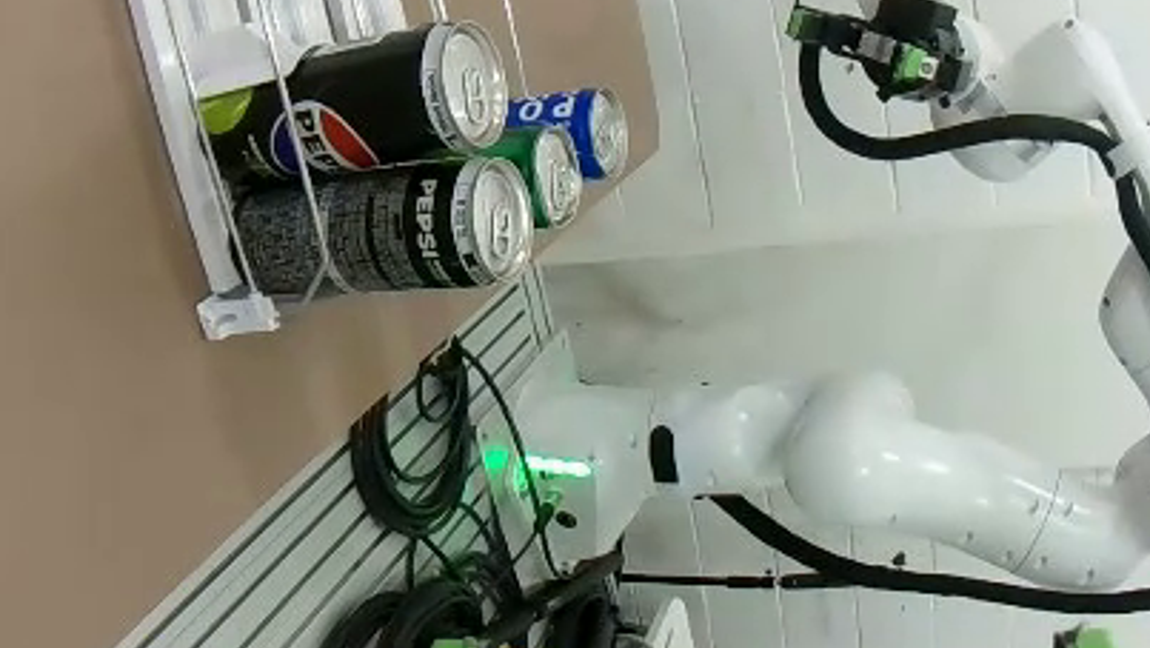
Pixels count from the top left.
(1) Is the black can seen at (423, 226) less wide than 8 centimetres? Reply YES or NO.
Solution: YES.
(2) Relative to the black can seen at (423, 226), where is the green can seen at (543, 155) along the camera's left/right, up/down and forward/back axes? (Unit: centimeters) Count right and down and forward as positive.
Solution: 4.4, -4.1, 7.2
